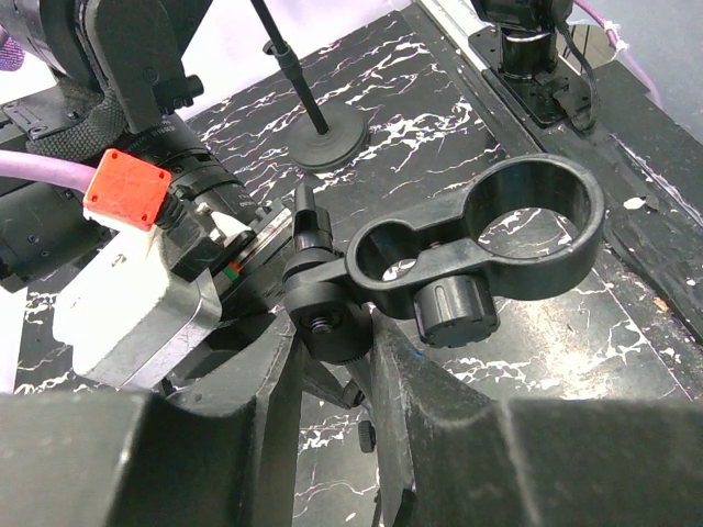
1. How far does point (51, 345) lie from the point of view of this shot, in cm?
58.8 cm
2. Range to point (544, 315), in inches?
15.5 in
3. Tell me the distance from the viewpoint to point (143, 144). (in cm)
21.1 cm
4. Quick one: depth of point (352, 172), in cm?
55.2 cm
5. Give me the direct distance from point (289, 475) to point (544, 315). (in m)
0.355 m
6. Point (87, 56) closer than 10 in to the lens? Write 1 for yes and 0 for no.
1
